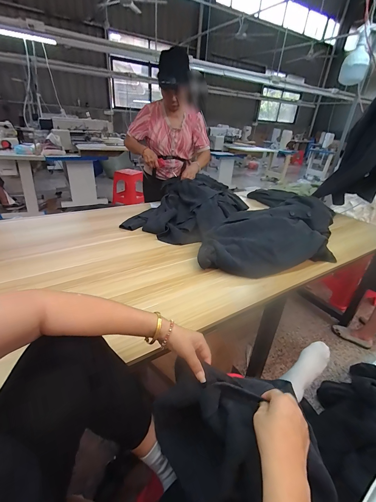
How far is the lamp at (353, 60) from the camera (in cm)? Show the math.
Edge pixels: (370, 24), (340, 84)
Physical size ≈ 34.0 cm
Apparent size = √((370 - 340)² + (84 - 24)²) = 67 px
Focal length ≈ 240 px
Distance = focal length × physical size / apparent size = 240 × 34.0 / 67 = 121.8 cm
